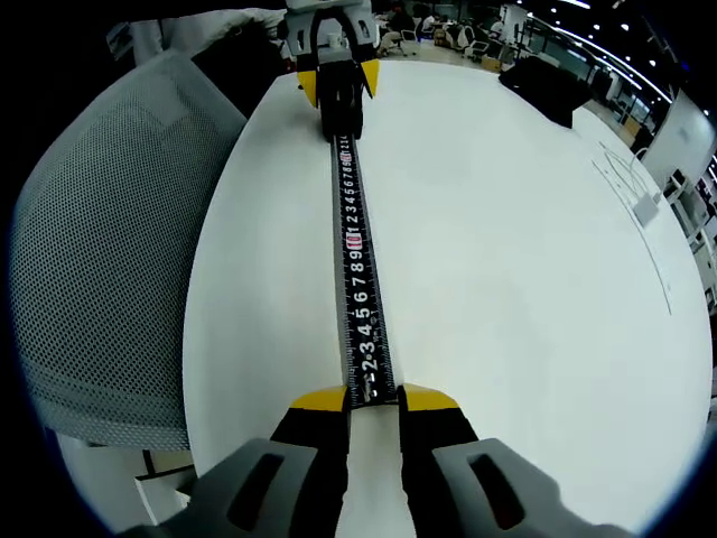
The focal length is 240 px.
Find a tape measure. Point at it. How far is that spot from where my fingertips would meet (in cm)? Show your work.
Where the fingertips would meet: at (374, 383), depth ~ 12.5 cm
Tape measure: at (364, 342), depth ~ 13.1 cm
Forward = object depth - fingertip depth = 13.1 - 12.5 = 0.6 cm
Right of the fingertips ~ -0.6 cm
Down from the fingertips ~ -2.4 cm
Straight-line distance = sqrt(forward**2 + right**2 + down**2) = sqrt(0.6**2 + (-0.6)**2 + (-2.4)**2) = 2.5 cm
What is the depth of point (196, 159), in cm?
21.2
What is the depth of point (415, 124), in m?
0.25
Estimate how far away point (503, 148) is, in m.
0.23
